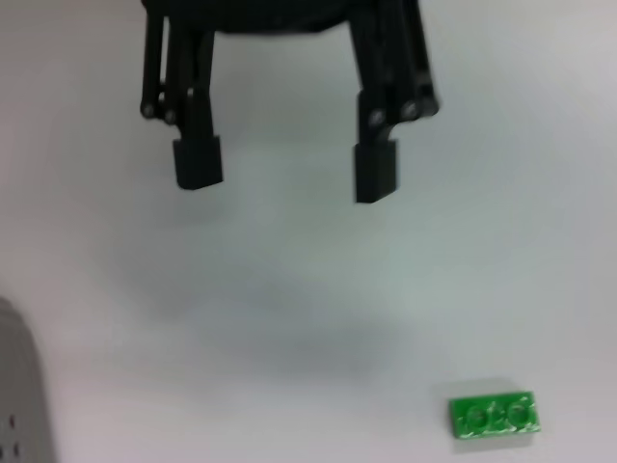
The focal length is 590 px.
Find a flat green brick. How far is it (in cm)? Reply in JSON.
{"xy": [494, 418], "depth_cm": 23.0}
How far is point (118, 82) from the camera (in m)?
0.295
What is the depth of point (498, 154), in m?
0.270
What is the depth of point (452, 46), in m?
0.288
